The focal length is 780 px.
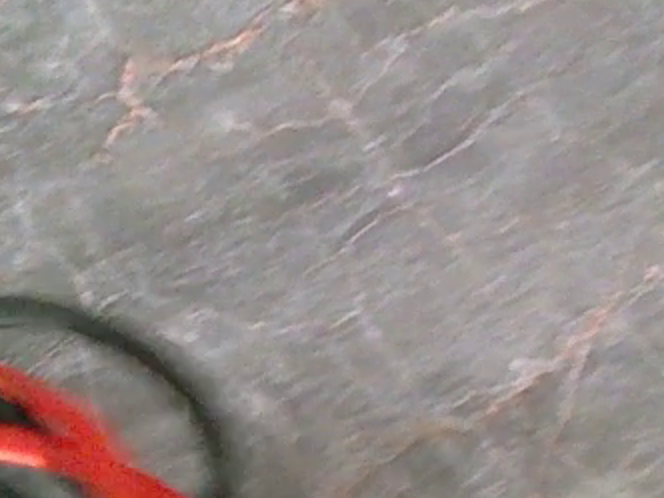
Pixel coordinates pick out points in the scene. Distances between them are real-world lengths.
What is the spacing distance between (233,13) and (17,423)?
67 millimetres

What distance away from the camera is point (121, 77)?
122 millimetres

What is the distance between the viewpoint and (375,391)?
0.345 feet

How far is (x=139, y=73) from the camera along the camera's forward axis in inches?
4.81

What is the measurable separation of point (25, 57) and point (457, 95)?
0.216 feet

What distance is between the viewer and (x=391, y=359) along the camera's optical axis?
10.6 centimetres

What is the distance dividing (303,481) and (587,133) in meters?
0.062

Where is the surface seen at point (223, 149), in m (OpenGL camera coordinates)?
(-0.016, 0.014, -0.117)

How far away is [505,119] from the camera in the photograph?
112mm

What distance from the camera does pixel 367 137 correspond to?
114 millimetres

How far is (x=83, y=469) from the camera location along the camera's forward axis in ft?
0.276

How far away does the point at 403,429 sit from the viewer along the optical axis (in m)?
0.103

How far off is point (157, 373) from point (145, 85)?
1.70 inches

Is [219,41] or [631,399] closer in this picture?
[631,399]

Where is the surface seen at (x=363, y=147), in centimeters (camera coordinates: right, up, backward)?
(0.5, 1.4, -11.4)

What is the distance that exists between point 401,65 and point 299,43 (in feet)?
0.051

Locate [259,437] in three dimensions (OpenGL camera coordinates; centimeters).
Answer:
(-1.0, -2.6, -10.6)

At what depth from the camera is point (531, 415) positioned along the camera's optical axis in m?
0.101

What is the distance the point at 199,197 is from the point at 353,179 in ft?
0.074
